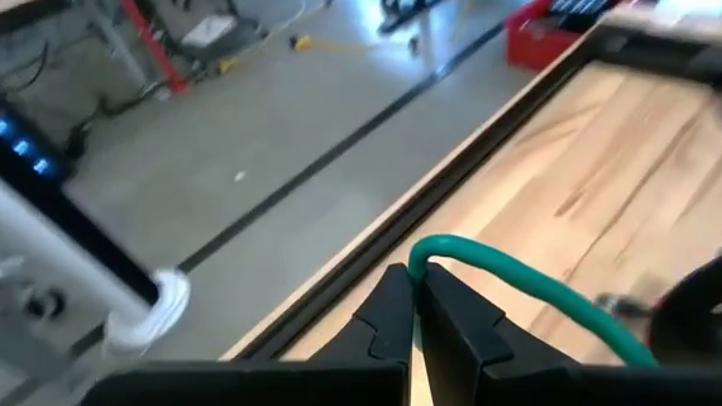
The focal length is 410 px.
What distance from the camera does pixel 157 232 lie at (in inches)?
70.91

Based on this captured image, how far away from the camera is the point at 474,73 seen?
7.041ft

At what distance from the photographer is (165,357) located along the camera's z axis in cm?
132.2

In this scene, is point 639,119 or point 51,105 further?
point 51,105

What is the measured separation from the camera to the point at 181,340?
1357 mm

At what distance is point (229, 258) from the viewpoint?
1583 mm

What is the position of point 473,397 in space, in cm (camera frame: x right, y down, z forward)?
(1.8, 3.1, 6.2)

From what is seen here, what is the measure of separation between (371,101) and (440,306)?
2.178m

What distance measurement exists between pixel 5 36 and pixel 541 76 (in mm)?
3294

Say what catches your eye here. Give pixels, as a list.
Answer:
- green cord (534, 287)

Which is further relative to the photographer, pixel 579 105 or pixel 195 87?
pixel 195 87

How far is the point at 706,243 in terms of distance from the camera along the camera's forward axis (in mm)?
332

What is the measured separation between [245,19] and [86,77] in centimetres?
119.6

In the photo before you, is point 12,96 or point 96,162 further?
point 12,96

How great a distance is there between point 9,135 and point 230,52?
1473mm

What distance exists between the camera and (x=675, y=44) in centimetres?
50.3

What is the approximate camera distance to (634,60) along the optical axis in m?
0.509

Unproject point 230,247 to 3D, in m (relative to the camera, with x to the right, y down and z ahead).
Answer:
(-0.515, 0.176, 1.629)
